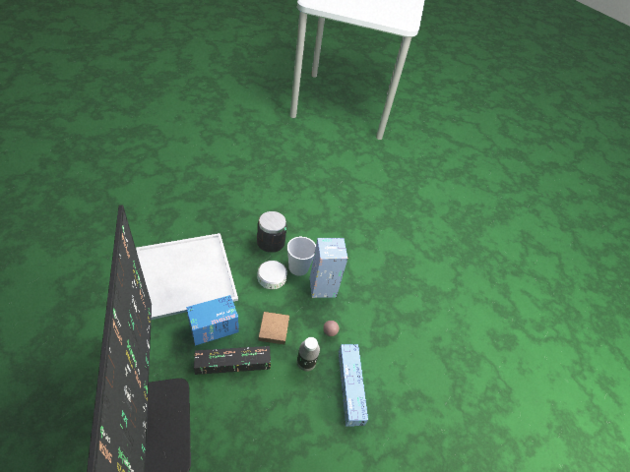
If I'm looking through this camera, how far away is the bottle seen at (308, 354)?
A) 3.4 feet
B) 5.9 feet
C) 2.0 feet
D) 1.1 feet
=> A
Who is nearer to the camera, the box seen at (231, 360) or the cup seen at (300, 251)?
A) the cup
B) the box
=> B
Tell me the distance from the camera to pixel (148, 347).
A) 1.6 feet
B) 3.2 feet
=> B
What's the depth of the tray seen at (185, 273) in this frame?
A) 17.6 feet
B) 4.1 feet
C) 8.5 feet
D) 36.8 feet
=> B
